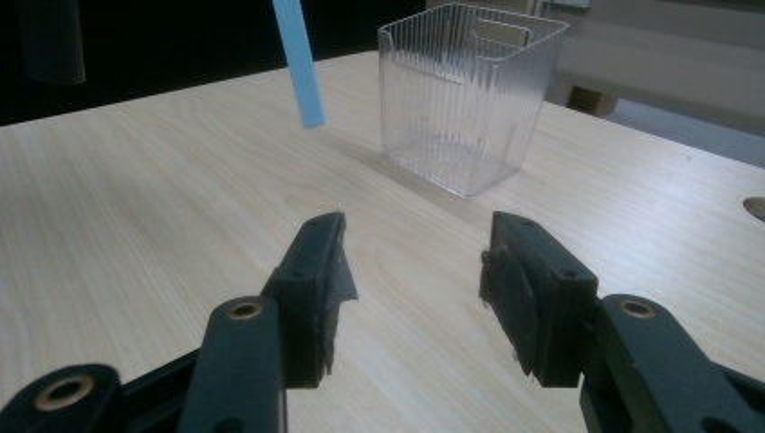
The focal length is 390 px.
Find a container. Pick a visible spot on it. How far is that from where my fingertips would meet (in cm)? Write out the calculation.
Where the fingertips would meet: at (412, 239), depth ≈ 11.2 cm
Container: at (473, 47), depth ≈ 33.6 cm
Forward = object depth - fingertip depth = 33.6 - 11.2 = 22.4 cm
Right of the fingertips ≈ 7.0 cm
Down from the fingertips ≈ -15.1 cm
Straight-line distance = sqrt(forward^2 + right^2 + down^2) = sqrt(22.4^2 + 7.0^2 + (-15.1)^2) = 27.9 cm
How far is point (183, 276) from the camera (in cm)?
22.9
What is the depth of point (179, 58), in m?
0.567
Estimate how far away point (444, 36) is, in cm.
33.9
